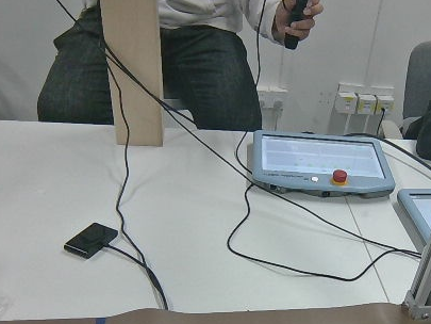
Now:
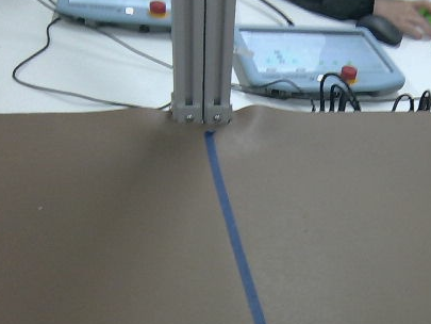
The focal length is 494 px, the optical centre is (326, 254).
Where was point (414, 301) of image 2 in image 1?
out of view
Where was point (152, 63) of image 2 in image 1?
[339, 231]
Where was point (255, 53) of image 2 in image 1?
[428, 218]
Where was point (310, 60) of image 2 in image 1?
out of view
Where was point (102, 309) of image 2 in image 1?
out of view
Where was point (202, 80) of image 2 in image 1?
out of view
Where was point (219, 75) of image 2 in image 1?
out of view
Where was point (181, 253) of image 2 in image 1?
out of view
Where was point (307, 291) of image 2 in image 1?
out of view
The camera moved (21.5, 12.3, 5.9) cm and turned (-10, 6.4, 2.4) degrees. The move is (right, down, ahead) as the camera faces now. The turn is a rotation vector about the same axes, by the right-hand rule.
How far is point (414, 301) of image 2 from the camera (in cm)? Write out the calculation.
Match in image 1: out of view, so can't triangulate
Depth ≈ 48.0 cm
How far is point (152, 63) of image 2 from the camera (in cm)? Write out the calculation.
Match in image 1: (339, 231)
Lens distortion: small
Corrected for the turn = (339, 231) rotated by (10, -6.4, -2.4) degrees = (280, 143)
Disparity in x = 280 - 152 = 128 px
Pixels from centre = 280 - 326 = -46 px
Depth = (focal length · move right - pixels from centre · move ahead) / disparity = (494 · 21.5 - (-46) · 5.9) / 128 = (10621 - (-271.4)) / 128 = 10892.4 / 128 = 85.1 cm
